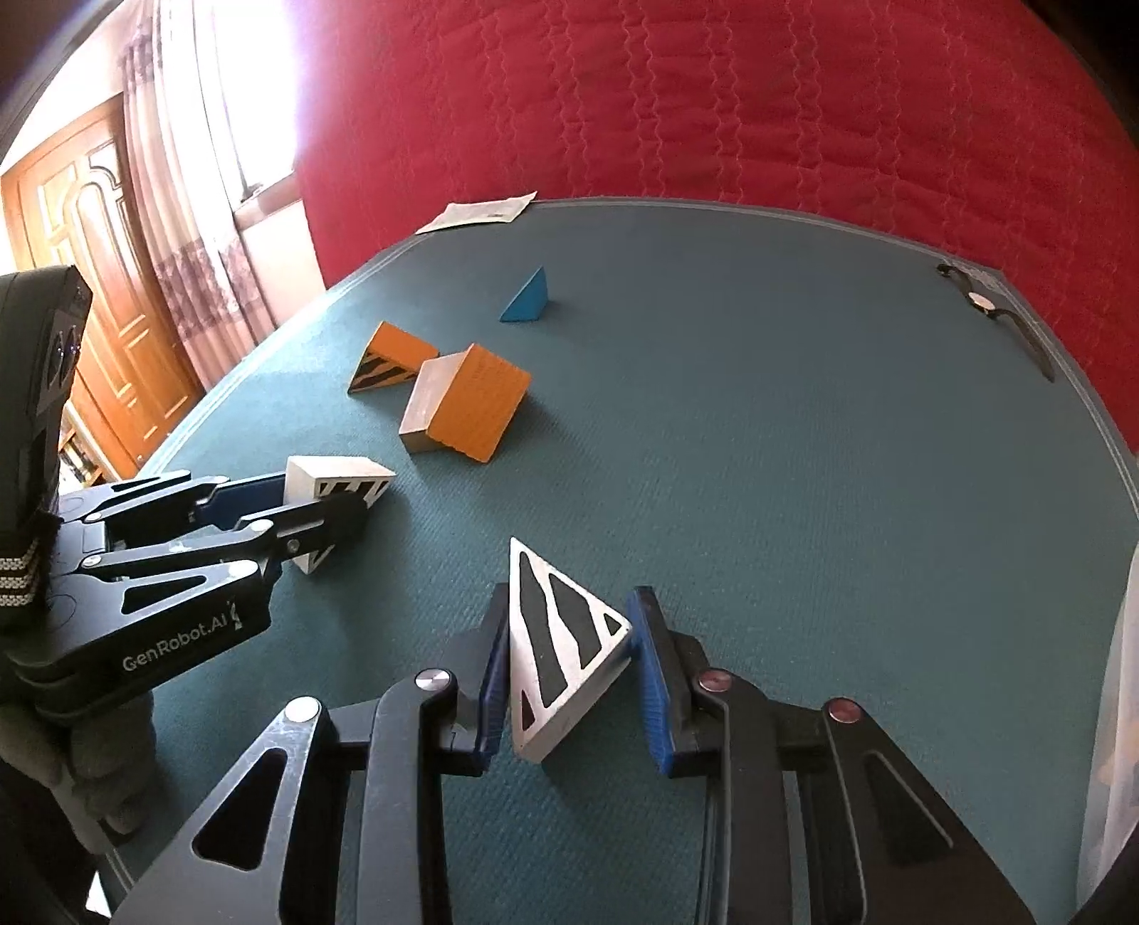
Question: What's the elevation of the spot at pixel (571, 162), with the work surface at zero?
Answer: 5.2 centimetres.

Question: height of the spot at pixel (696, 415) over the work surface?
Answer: 0.0 centimetres.

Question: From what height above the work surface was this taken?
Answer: 12.5 centimetres.

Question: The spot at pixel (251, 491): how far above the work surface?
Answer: 3.3 centimetres.

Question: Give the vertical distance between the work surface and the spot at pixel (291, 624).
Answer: 0.0 centimetres.

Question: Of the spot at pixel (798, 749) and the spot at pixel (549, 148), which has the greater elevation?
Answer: The spot at pixel (549, 148).

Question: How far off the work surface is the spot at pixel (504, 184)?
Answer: 2.8 centimetres.

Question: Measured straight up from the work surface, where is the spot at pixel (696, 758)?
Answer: 4.1 centimetres.

